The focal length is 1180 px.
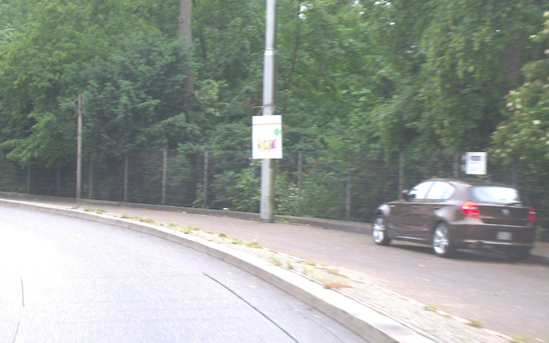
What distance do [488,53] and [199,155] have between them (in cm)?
1545

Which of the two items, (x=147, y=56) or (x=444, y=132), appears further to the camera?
(x=147, y=56)

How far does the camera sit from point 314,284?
13.2 m

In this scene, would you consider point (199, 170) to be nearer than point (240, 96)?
Yes

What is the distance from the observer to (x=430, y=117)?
106 feet

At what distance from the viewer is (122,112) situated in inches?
1672

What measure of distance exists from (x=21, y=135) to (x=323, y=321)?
39.8 metres

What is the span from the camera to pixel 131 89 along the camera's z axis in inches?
1633

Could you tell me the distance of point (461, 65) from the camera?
26.9 m

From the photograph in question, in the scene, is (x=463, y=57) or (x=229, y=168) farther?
(x=229, y=168)

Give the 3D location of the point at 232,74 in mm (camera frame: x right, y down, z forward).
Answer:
(-1766, -4013, 48895)

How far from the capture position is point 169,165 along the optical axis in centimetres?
4209

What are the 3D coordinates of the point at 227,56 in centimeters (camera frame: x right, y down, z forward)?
(-196, -480, 4971)

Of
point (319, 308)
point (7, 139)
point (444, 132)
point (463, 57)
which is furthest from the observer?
point (7, 139)

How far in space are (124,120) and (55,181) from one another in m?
7.69

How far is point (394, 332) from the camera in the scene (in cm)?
953

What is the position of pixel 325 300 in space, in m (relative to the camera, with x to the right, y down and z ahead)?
(0.51, 1.27, 11.65)

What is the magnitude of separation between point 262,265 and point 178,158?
27368mm

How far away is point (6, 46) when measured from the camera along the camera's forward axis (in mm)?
47511

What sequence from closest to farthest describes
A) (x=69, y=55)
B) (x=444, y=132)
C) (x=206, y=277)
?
1. (x=206, y=277)
2. (x=444, y=132)
3. (x=69, y=55)

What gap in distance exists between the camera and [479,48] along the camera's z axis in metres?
25.9

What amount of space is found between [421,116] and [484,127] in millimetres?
3118

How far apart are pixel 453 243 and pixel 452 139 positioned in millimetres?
6931
